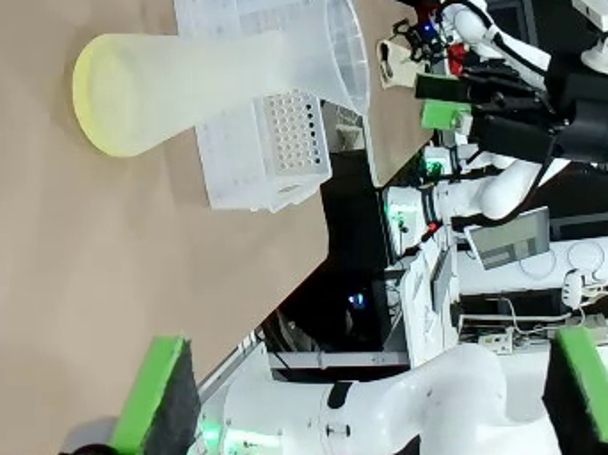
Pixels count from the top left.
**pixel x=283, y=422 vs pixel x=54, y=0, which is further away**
pixel x=283, y=422

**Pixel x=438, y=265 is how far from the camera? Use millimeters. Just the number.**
2335

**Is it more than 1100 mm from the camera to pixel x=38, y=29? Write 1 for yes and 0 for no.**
0

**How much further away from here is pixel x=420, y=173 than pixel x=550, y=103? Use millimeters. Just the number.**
1839

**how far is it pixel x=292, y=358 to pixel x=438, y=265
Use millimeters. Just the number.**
647

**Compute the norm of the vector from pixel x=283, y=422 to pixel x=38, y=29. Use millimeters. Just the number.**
618

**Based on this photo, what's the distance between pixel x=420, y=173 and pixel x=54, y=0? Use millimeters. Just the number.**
1979

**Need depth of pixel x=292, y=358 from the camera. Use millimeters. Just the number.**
2112

